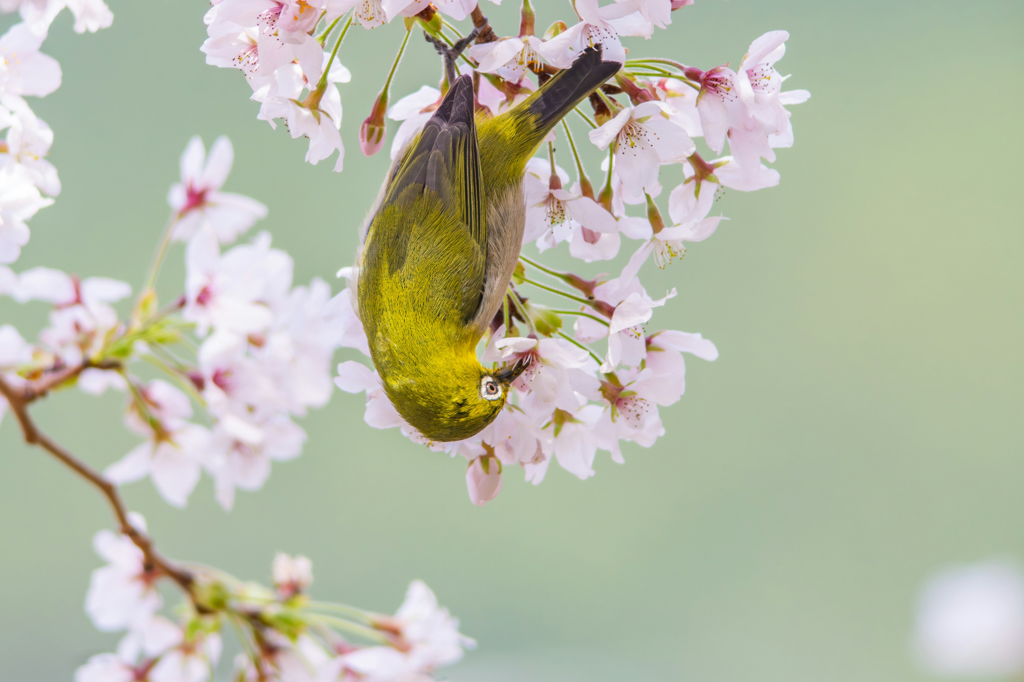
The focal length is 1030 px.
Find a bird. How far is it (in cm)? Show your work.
Location: (456, 249)
Edges: (407, 419), (585, 49)
Span in the image = √((585 − 407)² + (419 − 49)²) = 411 px
Real span ≈ 11.9 cm
Distance = focal length × real span ÷ span in the image = 1030 × 11.9 ÷ 411 = 29.8 cm
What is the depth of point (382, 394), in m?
0.294
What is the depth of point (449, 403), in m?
0.272
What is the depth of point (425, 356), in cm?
28.4
